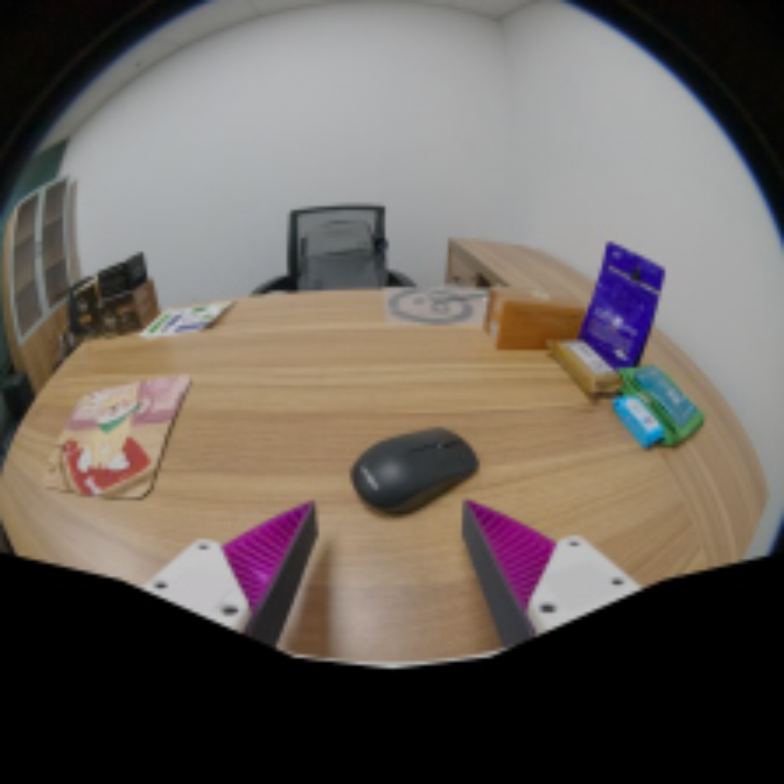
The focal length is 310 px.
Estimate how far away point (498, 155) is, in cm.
123.8
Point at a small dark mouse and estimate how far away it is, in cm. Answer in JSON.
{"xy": [397, 474], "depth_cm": 21.7}
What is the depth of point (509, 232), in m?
1.530
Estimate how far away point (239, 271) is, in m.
1.565
